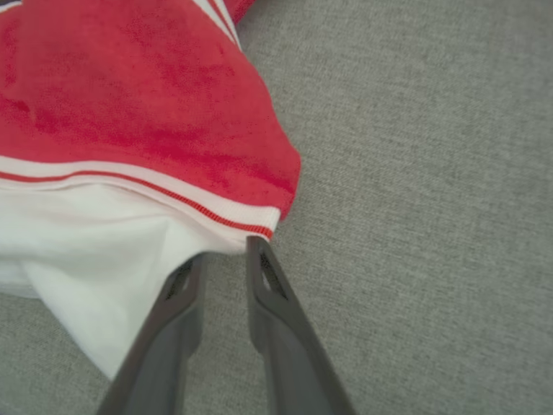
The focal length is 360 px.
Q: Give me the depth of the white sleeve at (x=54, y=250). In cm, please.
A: 11.1 centimetres
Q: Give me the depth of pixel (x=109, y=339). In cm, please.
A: 10.9 centimetres
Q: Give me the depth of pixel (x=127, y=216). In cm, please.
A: 11.5 centimetres
